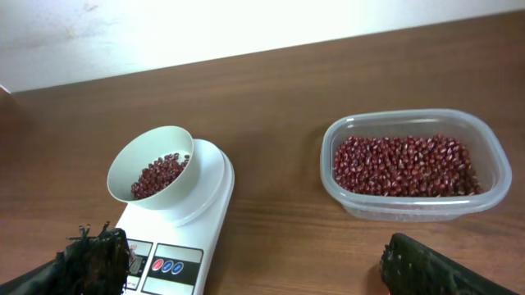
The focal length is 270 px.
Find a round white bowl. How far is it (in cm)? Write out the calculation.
Location: (168, 139)
Edges: (110, 167), (198, 167)
Apparent size = 198 - 110 = 88 px
Real size ≈ 12.0 cm
Depth = focal length × real size / apparent size = 270 × 12.0 / 88 = 36.8 cm
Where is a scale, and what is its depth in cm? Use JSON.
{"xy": [172, 233], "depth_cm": 33.4}
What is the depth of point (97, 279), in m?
0.079
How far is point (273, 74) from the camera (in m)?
0.544
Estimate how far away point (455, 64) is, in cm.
42.8
